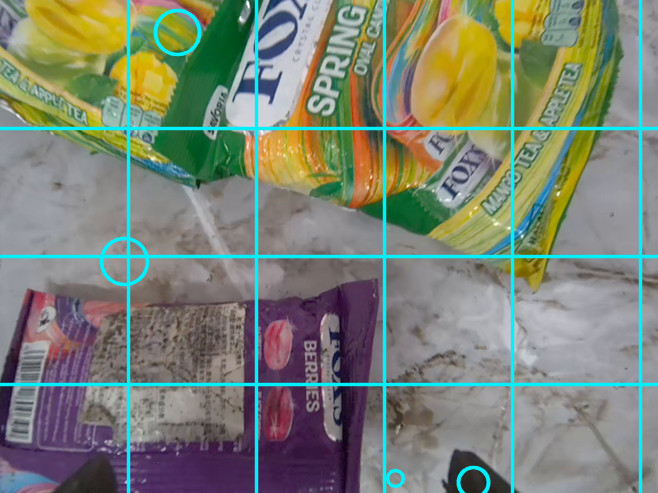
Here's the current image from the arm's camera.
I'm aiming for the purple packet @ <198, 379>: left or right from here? left
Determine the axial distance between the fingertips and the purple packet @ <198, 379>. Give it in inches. 1.7
